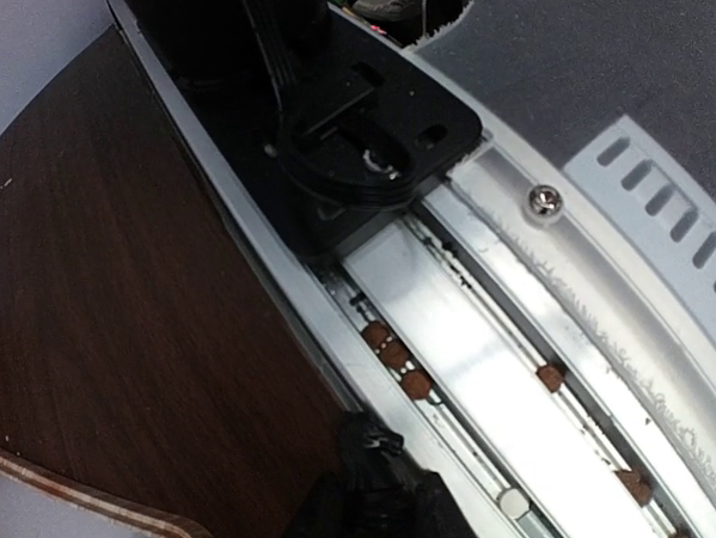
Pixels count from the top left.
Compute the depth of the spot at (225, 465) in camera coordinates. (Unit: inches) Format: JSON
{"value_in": 4.1}
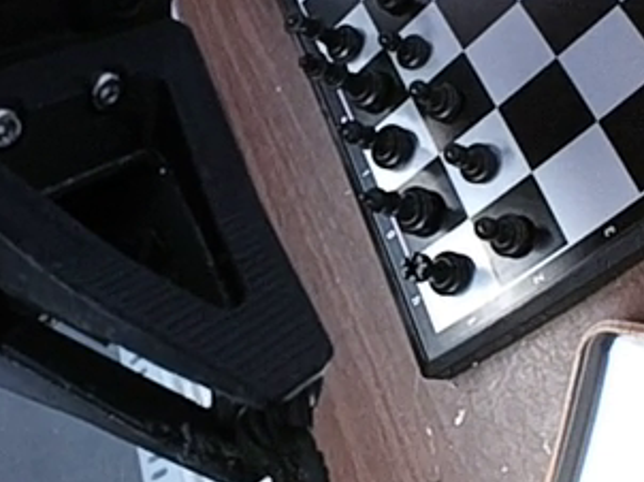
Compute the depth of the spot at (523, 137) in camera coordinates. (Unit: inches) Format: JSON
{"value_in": 10.5}
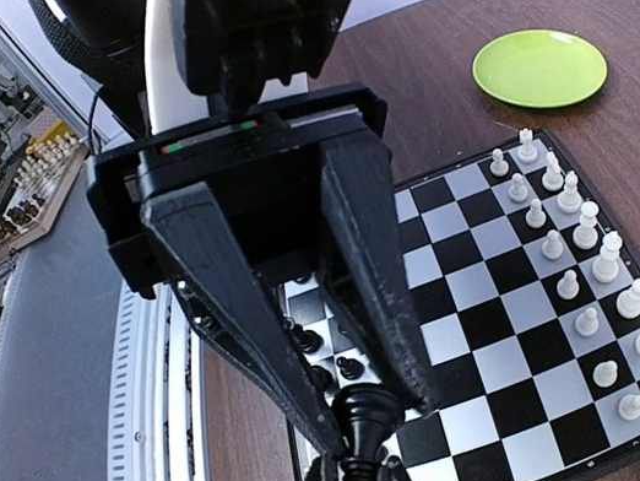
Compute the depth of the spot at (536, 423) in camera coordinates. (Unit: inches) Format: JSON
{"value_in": 8.4}
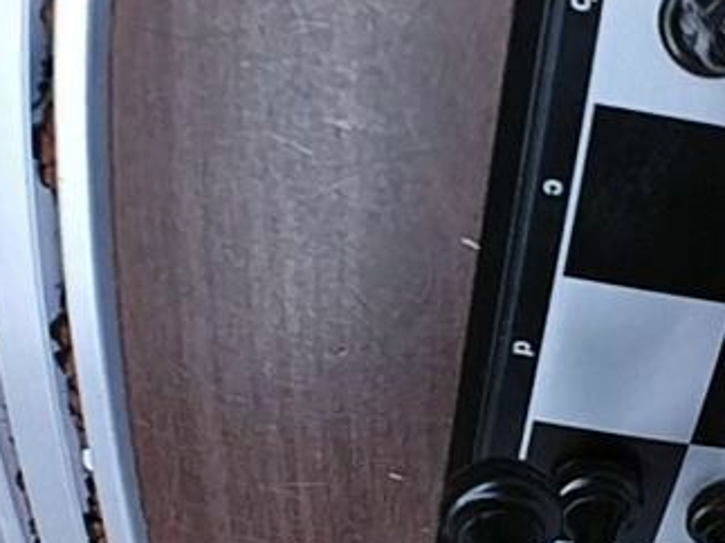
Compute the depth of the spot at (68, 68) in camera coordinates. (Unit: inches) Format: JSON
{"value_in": 6.3}
